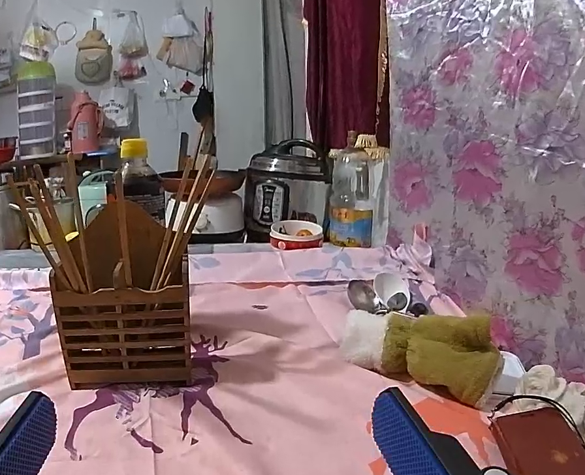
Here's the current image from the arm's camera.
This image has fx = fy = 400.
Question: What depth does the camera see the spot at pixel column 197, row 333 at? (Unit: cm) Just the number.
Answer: 51.7

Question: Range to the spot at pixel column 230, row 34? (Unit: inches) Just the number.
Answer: 89.2

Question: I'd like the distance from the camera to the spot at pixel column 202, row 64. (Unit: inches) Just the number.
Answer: 94.7

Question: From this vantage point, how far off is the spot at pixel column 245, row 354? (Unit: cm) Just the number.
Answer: 46.6

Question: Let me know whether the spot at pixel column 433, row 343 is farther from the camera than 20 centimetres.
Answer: yes

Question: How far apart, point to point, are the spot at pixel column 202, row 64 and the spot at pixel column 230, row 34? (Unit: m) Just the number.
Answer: 0.287

